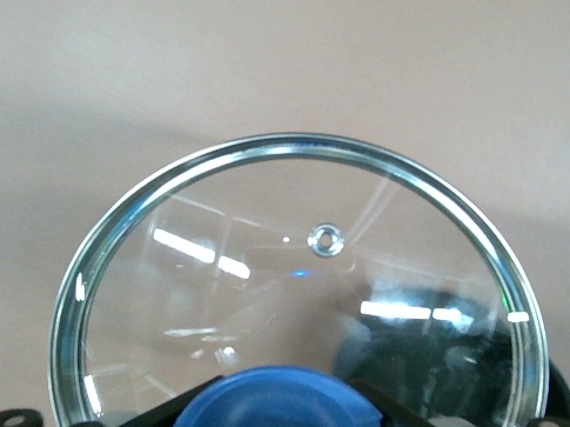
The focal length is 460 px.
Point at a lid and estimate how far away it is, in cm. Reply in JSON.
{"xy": [316, 252], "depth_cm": 31.3}
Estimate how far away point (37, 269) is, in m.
0.382
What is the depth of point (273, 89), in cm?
35.2
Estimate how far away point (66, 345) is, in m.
0.163
